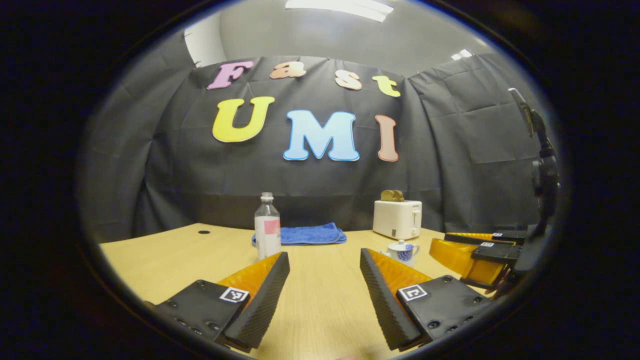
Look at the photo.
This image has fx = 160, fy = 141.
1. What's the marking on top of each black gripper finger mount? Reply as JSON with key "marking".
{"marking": "black and white square fiducial tag"}
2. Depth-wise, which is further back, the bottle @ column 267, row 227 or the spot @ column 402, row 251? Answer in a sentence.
I'd go with the bottle.
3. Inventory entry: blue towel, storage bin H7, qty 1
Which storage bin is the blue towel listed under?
The blue towel is listed under storage bin H7.
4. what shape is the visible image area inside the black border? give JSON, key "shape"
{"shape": "rounded, roughly oval"}
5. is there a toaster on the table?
Yes, a white one.
